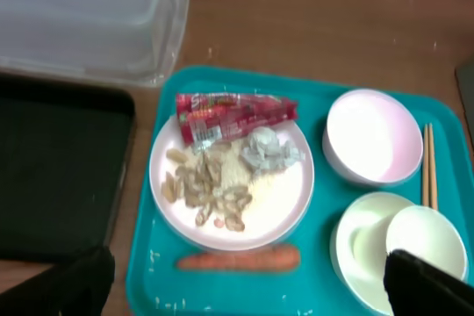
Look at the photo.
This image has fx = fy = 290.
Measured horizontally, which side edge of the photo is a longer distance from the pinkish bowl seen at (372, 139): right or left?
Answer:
left
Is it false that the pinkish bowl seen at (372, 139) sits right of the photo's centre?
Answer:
no
